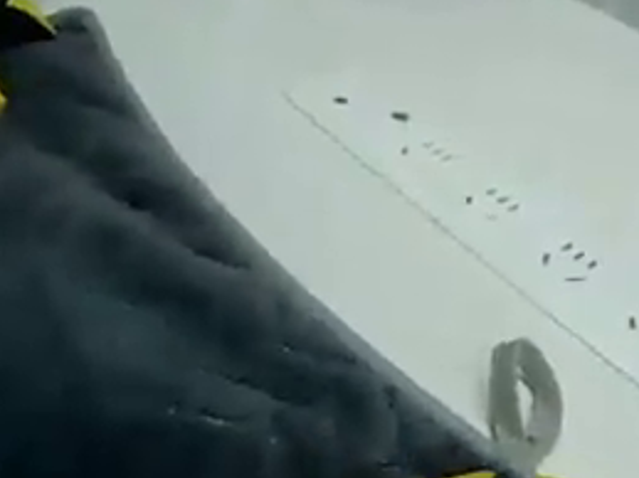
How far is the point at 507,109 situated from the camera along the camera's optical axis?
290 mm

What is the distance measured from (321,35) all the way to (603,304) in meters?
0.269

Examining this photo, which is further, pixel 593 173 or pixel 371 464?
pixel 593 173

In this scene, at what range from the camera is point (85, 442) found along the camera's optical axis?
109 mm

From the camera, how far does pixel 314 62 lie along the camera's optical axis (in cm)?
30.9

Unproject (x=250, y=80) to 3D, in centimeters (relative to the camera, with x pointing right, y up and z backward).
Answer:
(-4.2, 8.6, -28.1)

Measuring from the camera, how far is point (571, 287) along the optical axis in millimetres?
174

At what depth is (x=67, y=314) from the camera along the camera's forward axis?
0.136 metres

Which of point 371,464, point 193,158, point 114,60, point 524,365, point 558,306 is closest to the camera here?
point 371,464

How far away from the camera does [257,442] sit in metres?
0.115

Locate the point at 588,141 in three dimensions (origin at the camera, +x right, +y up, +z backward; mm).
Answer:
(155, 59, -275)

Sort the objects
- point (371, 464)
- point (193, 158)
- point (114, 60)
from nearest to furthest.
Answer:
point (371, 464), point (193, 158), point (114, 60)

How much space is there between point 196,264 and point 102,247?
0.032 metres

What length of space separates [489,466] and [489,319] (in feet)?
0.189

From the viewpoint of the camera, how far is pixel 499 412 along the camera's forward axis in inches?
5.07

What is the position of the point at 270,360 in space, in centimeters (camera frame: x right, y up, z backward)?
(-1.4, -3.1, -13.3)

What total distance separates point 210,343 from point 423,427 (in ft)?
0.193

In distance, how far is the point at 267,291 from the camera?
153 millimetres

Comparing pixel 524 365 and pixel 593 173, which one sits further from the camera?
pixel 593 173

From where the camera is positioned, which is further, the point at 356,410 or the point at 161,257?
the point at 161,257

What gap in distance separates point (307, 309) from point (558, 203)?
0.133 meters

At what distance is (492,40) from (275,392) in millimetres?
380

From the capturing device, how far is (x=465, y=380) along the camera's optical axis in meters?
0.141
